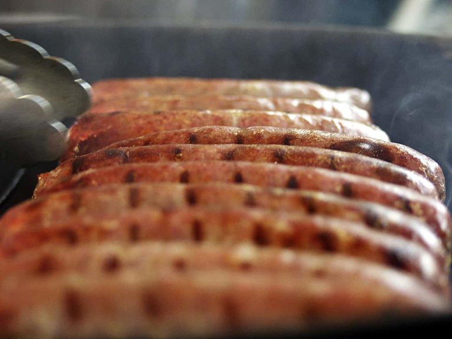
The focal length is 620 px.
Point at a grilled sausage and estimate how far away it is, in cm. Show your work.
Pixel: (264, 179)
Edge pixels: (40, 182), (444, 205)
Span in the image = √((444 − 40)² + (205 − 182)²) = 405 px
Real span ≈ 13.7 cm
Distance = focal length × real span ÷ span in the image = 620 × 13.7 ÷ 405 = 21.0 cm
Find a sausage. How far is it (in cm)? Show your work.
Pixel: (250, 156)
Edge pixels: (41, 176), (444, 194)
Span in the image = √((444 − 41)² + (194 − 176)²) = 403 px
Real span ≈ 14.8 cm
Distance = focal length × real span ÷ span in the image = 620 × 14.8 ÷ 403 = 22.8 cm
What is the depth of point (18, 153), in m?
0.232
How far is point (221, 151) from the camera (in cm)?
22.8
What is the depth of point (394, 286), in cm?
17.2
